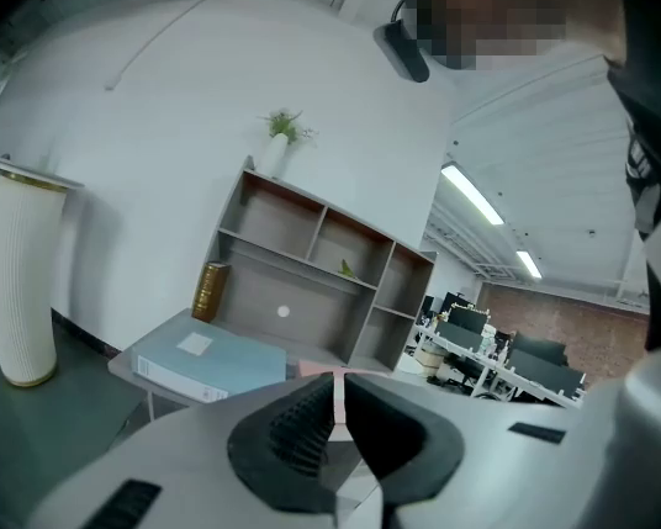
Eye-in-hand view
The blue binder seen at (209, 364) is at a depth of 31 centimetres.
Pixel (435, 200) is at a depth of 273 centimetres.
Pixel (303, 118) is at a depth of 73 centimetres.
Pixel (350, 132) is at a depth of 79 centimetres.
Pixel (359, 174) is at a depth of 81 centimetres.
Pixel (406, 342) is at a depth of 77 centimetres.
